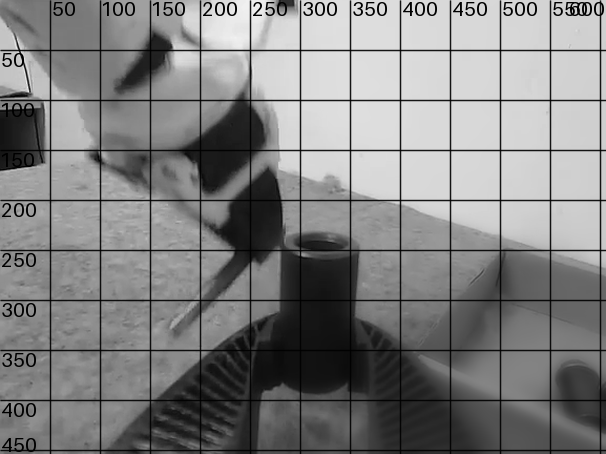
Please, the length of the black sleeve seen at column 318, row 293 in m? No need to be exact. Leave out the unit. 0.04
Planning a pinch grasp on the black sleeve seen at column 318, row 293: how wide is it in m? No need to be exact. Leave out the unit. 0.02
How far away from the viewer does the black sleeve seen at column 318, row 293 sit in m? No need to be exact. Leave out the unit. 0.11
